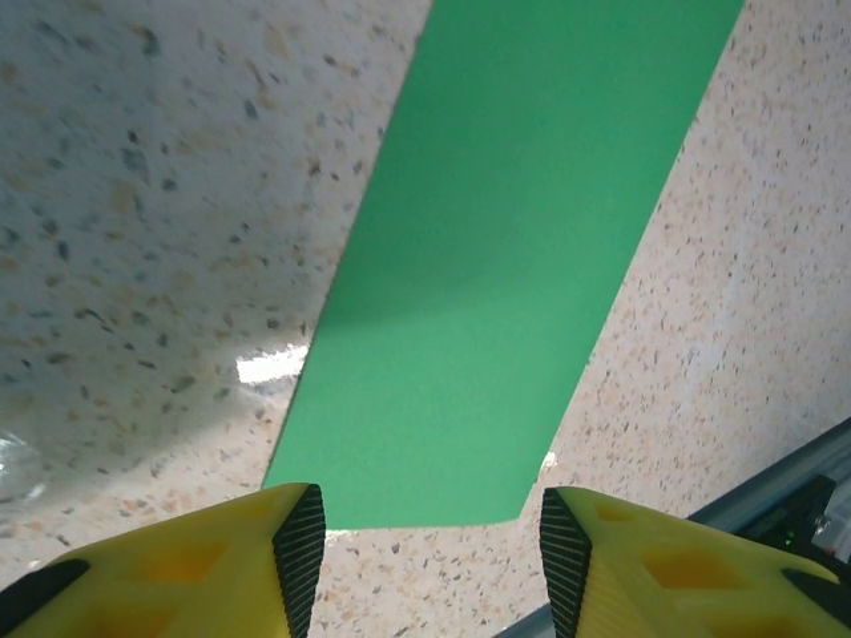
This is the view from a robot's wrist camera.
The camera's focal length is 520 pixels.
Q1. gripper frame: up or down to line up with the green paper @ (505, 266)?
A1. up

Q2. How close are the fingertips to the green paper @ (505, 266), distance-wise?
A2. roughly 67 mm

